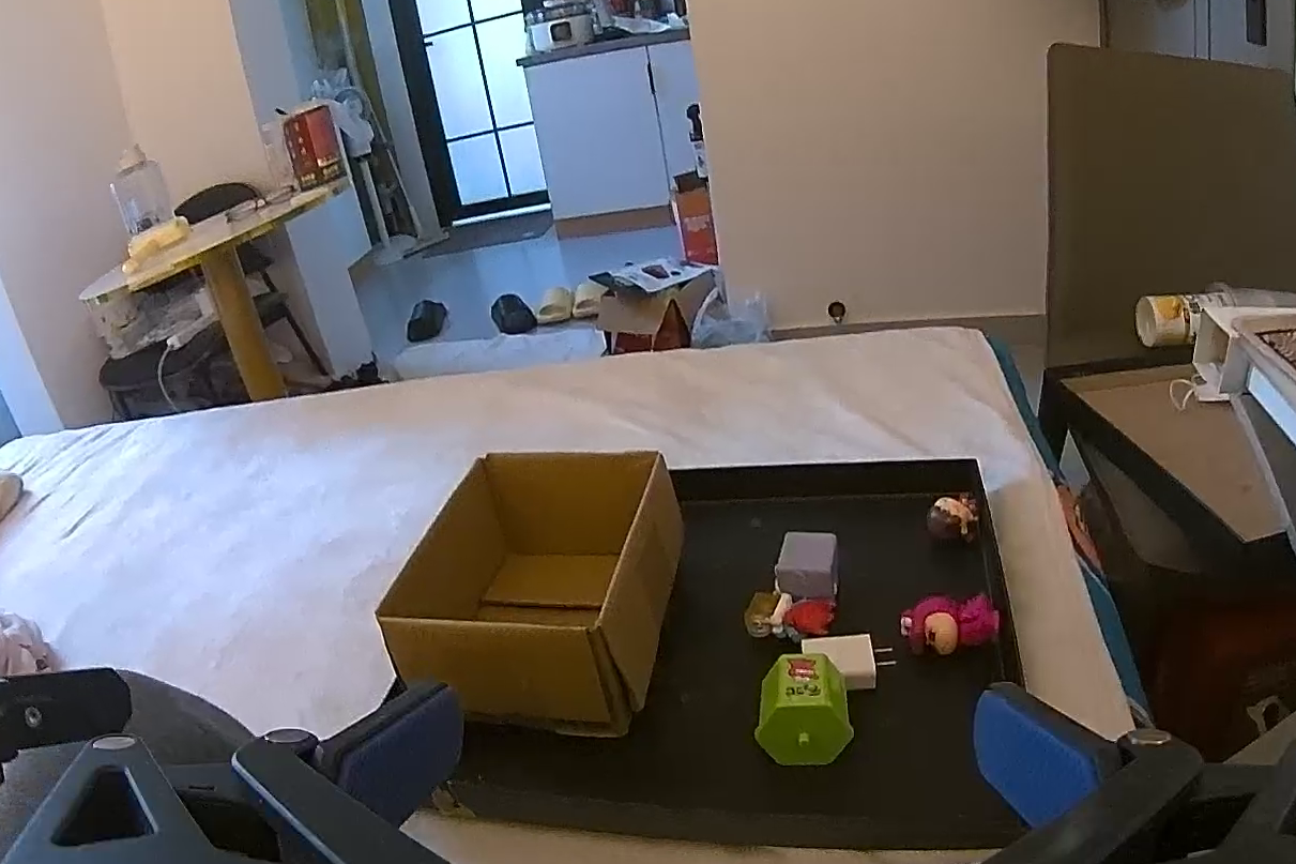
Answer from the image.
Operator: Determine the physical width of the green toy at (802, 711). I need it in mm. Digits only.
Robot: 51
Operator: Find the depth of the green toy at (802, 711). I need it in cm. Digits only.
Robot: 44.1
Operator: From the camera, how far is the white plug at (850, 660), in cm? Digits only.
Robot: 50.7
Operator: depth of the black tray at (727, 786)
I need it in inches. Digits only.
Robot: 18.0
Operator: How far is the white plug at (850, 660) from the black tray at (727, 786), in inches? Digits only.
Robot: 4.6
